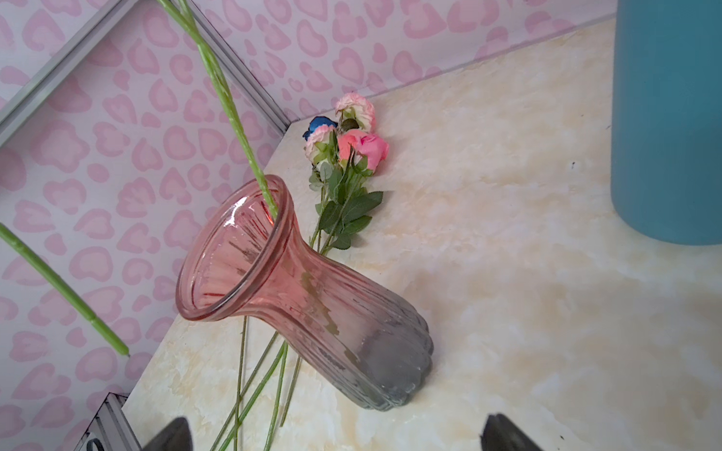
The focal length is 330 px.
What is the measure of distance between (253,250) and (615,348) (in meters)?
0.27

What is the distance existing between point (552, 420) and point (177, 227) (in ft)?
2.50

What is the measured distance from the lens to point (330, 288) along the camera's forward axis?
22.9cm

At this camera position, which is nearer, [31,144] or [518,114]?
[518,114]

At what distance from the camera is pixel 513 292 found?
30.7 centimetres

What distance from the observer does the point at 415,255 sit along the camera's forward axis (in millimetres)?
393

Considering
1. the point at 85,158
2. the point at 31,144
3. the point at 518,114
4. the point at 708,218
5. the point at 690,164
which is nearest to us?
the point at 690,164

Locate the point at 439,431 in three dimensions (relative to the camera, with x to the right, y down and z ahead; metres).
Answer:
(0.066, 0.165, 0.272)

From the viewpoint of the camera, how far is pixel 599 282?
10.85 inches

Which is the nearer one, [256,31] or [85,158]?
[85,158]

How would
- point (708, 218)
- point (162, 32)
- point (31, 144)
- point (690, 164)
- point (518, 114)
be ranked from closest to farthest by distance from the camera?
point (690, 164)
point (708, 218)
point (518, 114)
point (31, 144)
point (162, 32)

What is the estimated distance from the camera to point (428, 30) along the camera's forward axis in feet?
1.87

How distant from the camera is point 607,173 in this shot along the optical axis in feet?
1.06

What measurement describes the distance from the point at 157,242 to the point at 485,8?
0.74 m

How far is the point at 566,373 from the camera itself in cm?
25.1

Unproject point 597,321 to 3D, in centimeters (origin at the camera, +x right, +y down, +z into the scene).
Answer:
(18.0, 7.0, 26.0)

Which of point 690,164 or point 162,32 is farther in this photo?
point 162,32

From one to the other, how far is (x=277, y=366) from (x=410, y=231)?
241 millimetres

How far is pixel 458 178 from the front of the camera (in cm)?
42.3

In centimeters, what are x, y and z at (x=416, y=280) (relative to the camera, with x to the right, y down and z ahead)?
(6.1, 6.0, 37.1)

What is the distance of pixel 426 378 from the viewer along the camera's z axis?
303mm

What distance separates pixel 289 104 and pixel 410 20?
39.9 centimetres

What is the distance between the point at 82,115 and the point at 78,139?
0.143 feet
